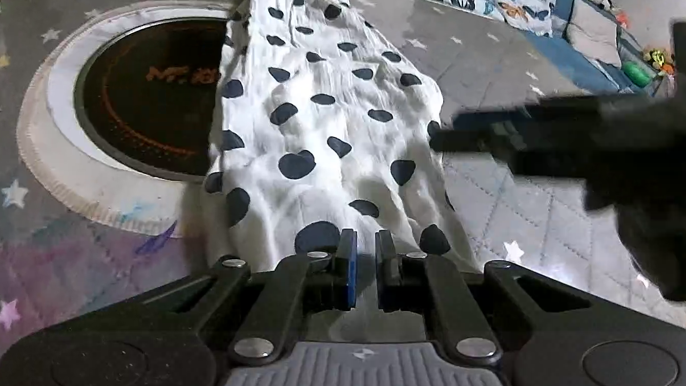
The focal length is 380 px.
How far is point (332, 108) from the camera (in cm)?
29.8
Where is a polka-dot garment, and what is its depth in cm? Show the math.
Pixel: (324, 117)
Opposite edges: (213, 122), (438, 121)
Size in the image = √((438 - 213)² + (122 - 121)²) = 225 px
Real size ≈ 16.9 cm
Distance from the camera = focal length · real size / size in the image = 380 · 16.9 / 225 = 28.5 cm
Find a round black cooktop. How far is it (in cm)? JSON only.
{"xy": [145, 94], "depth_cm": 25.9}
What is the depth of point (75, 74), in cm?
24.6
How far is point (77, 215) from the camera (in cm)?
16.4
